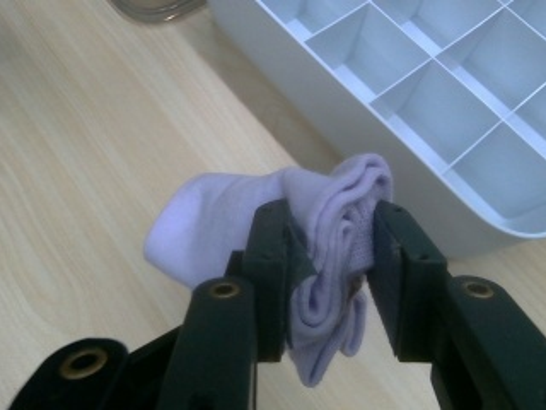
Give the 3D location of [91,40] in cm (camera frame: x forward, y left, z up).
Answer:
(30.9, 14.8, 13.4)

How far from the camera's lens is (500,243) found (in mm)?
187

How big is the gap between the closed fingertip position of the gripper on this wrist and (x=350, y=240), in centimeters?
1.8

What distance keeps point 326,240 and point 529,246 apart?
24.1 centimetres

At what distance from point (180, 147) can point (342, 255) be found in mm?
212

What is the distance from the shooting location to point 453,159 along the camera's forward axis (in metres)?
0.274

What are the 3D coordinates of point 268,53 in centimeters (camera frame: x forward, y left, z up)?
(26.0, 0.3, 10.6)

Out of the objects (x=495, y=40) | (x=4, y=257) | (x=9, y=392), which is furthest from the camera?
(x=495, y=40)

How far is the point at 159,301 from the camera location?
0.799ft

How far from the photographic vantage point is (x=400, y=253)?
76 millimetres

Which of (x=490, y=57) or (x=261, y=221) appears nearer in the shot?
(x=261, y=221)

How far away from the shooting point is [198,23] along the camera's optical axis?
31.6 cm

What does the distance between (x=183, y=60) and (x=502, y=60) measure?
0.838ft

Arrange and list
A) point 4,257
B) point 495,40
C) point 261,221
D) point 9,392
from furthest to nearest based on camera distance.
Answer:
1. point 495,40
2. point 4,257
3. point 9,392
4. point 261,221

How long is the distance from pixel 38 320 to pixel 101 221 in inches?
2.82

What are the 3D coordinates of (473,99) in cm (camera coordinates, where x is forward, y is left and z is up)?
(23.4, -13.0, 6.8)

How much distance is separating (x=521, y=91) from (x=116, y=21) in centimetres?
33.7

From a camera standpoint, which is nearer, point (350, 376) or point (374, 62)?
point (350, 376)

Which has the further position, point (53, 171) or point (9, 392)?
point (53, 171)

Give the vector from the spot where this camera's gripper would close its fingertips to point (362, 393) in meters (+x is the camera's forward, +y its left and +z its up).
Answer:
(0.115, -0.041, -0.109)

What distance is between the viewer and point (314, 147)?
0.280 metres

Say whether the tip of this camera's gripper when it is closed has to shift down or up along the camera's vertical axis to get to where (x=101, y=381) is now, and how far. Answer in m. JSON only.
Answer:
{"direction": "down", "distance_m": 0.017}

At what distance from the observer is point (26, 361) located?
0.232 meters

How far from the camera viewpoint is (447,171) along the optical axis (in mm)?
274

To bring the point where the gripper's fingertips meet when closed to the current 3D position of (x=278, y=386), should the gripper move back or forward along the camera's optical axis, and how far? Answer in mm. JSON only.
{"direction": "forward", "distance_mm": 116}

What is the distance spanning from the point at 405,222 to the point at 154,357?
0.062 meters

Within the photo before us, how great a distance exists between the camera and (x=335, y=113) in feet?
0.766
